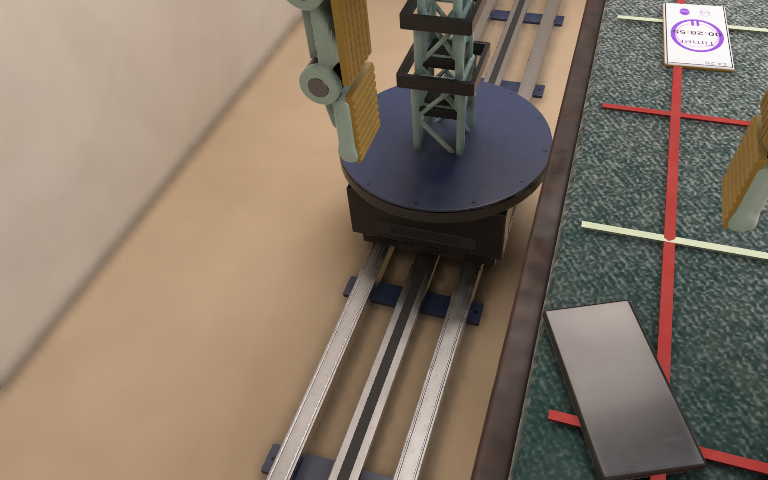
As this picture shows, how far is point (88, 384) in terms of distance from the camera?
1422 millimetres

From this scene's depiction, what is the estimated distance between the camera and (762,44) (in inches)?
32.69

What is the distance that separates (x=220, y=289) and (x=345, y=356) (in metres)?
0.385

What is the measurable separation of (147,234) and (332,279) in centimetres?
53.5

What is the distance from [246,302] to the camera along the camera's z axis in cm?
155.0

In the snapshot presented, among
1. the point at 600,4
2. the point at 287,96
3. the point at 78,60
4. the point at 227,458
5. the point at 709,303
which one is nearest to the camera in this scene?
the point at 709,303

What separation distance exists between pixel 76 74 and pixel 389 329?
905 mm

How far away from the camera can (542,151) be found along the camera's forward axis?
1.455 m

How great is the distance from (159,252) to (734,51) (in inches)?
53.54

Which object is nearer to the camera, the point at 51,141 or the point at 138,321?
the point at 51,141

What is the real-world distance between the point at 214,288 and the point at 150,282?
168 millimetres

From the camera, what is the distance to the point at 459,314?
1435 millimetres

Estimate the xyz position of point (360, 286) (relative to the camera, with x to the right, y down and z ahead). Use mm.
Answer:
(-54, 107, 1508)

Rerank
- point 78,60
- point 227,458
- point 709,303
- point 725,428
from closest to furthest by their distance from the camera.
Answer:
point 725,428
point 709,303
point 227,458
point 78,60

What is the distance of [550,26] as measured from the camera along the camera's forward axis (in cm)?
224.3

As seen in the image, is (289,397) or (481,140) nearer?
(289,397)

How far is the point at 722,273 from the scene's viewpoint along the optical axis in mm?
585

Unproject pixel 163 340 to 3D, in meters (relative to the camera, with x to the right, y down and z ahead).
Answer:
(-0.503, 0.229, 1.490)

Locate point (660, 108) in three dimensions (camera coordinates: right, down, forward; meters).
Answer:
(0.319, -0.152, 0.754)

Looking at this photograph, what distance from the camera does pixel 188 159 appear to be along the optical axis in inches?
76.27

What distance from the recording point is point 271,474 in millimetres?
1215

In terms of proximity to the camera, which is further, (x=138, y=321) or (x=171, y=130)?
(x=171, y=130)

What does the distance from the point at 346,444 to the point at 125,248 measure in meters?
0.833
